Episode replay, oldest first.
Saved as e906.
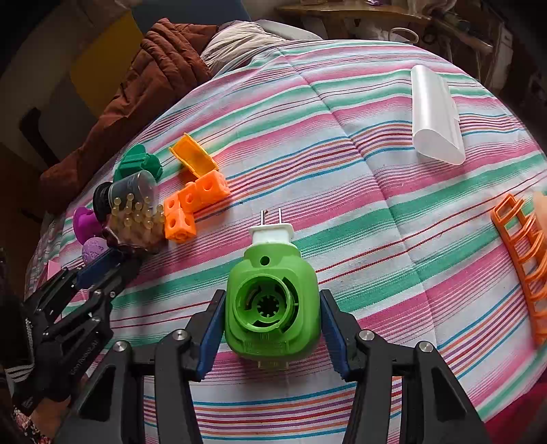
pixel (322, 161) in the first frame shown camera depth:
0.158m.
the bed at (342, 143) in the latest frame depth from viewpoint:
0.159m.
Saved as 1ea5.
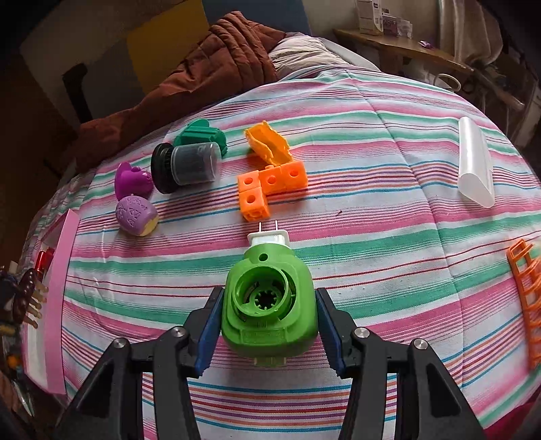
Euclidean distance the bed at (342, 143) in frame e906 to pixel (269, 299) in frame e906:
0.140m.
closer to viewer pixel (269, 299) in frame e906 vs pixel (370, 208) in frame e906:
Pixel (269, 299) in frame e906.
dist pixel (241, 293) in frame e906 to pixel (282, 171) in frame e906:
0.109m.
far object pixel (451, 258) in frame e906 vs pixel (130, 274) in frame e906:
Pixel (130, 274) in frame e906.
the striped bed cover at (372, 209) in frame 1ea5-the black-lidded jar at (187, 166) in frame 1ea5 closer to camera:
The striped bed cover.
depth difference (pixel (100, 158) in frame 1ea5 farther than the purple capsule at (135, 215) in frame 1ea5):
0.144m.
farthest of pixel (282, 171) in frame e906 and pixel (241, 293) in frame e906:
Pixel (282, 171) in frame e906.
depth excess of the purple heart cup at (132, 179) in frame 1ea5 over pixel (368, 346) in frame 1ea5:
0.143m.
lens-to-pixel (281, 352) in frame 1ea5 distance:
0.087m.
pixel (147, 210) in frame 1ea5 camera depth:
0.187m.
